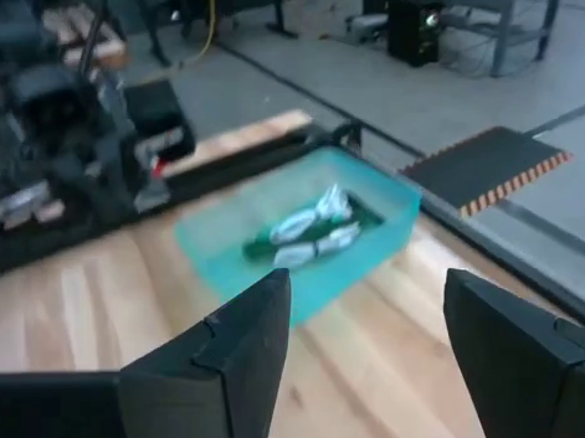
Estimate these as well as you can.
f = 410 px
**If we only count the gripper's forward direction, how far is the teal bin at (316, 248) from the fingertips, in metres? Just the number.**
0.369

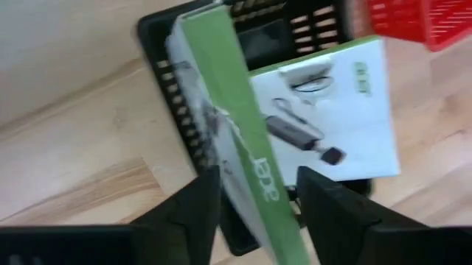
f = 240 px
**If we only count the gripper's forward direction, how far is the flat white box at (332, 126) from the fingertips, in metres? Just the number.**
0.035

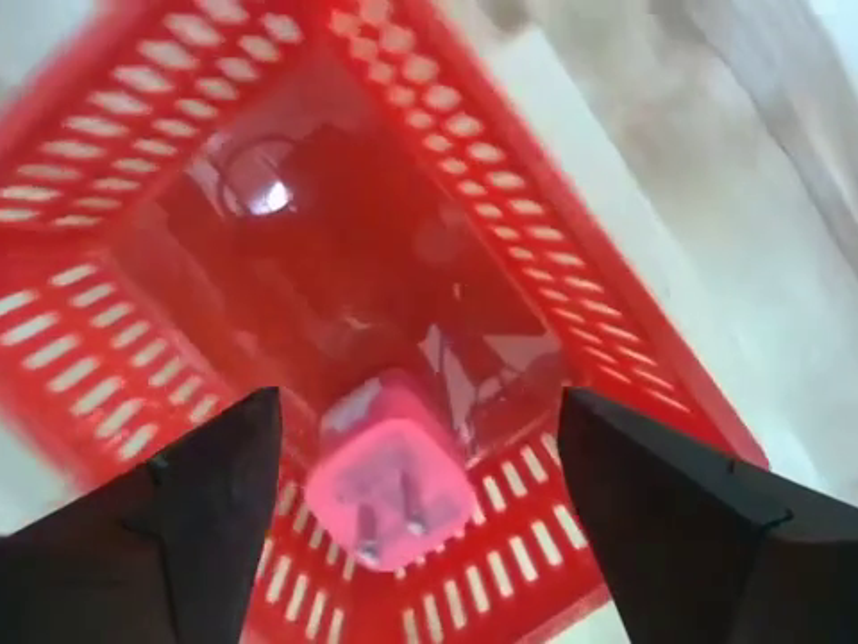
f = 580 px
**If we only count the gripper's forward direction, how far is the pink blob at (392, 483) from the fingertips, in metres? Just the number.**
0.023

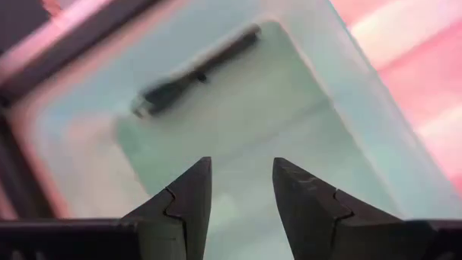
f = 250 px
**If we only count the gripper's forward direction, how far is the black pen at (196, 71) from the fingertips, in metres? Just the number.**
0.097

